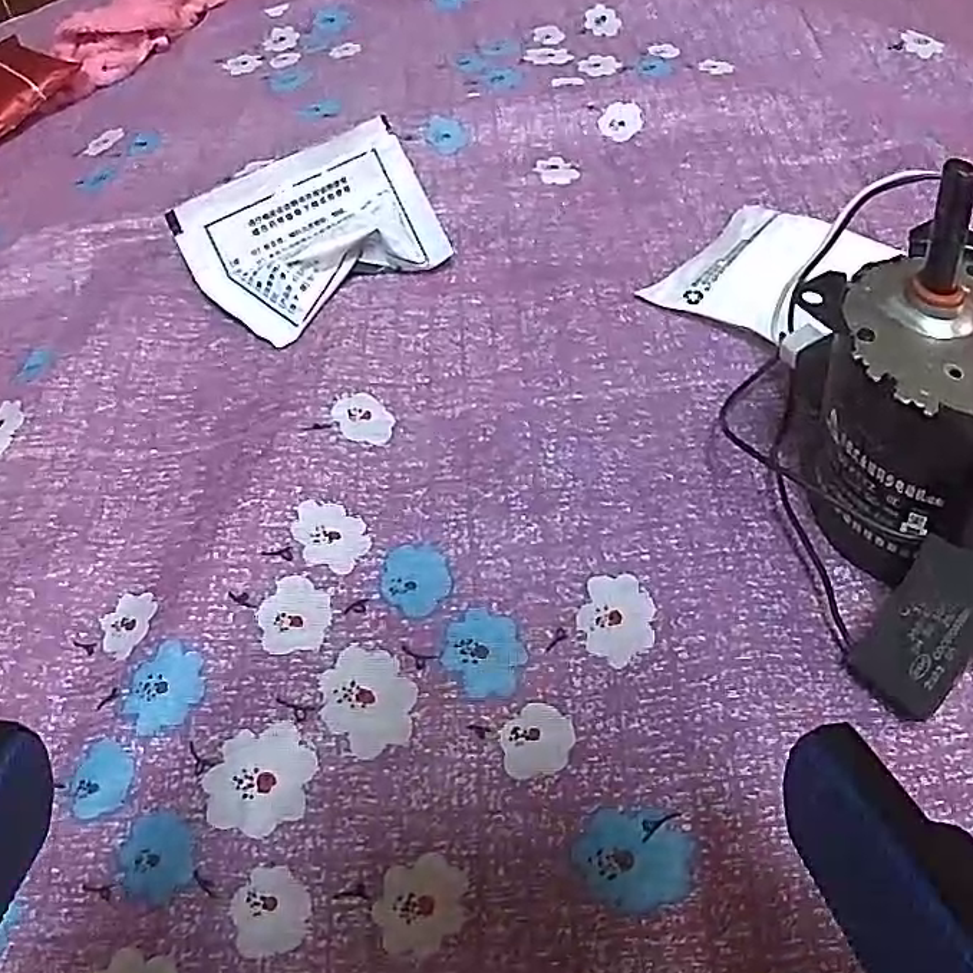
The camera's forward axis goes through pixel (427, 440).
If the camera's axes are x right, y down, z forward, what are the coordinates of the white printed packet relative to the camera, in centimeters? [-3.6, -8.2, 28.6]
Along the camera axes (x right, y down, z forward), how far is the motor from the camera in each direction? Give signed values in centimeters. [9.7, -1.1, 14.4]
